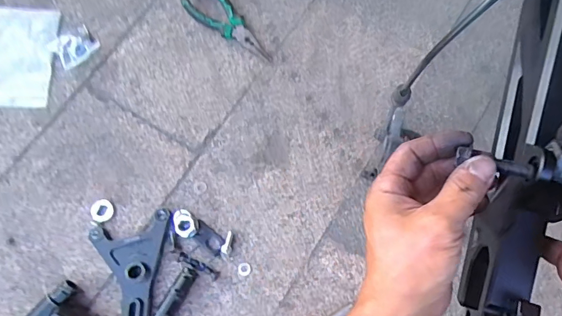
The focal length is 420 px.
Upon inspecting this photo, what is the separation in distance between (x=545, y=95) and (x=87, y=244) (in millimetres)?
541

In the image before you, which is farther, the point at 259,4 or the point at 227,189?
the point at 259,4

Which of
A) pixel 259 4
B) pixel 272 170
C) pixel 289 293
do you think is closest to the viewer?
pixel 289 293

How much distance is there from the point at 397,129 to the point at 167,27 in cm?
37.2

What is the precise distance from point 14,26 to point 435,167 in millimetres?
629

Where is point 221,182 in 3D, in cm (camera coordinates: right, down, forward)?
(-7.7, 3.4, 58.0)

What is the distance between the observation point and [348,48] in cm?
62.3

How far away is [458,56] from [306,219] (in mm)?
327

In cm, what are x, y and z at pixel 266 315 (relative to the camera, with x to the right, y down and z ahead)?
(-1.7, 19.6, 52.1)

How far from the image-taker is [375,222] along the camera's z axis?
262mm

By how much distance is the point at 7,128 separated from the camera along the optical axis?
2.060 feet

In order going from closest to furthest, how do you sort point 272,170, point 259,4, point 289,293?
1. point 289,293
2. point 272,170
3. point 259,4

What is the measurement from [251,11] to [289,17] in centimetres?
5.6

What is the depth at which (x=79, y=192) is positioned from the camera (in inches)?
23.33

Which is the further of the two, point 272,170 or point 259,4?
point 259,4

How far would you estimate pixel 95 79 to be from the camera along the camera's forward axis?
2.107 ft

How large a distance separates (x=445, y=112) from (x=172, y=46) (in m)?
0.404

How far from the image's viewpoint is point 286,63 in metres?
0.624

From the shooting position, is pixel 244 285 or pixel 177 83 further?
pixel 177 83

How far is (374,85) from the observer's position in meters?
0.602

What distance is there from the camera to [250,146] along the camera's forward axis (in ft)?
1.944

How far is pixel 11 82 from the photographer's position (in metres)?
0.641

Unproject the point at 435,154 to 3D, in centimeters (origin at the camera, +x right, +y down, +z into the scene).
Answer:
(10.5, -0.2, 27.8)
